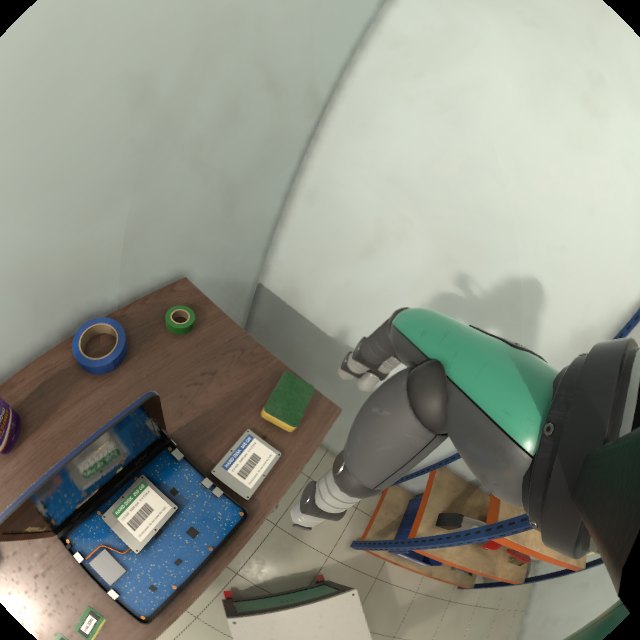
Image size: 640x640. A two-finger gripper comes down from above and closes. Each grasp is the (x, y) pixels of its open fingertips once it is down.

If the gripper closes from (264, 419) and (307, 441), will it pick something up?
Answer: No

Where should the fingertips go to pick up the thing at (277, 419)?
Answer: [[266, 391], [307, 414]]

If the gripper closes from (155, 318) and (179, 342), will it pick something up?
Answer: No

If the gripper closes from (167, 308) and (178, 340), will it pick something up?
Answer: Yes

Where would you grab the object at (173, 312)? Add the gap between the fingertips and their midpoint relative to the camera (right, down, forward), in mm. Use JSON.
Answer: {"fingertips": [[160, 321], [199, 322]], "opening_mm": 82, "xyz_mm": [-285, 4, 471]}

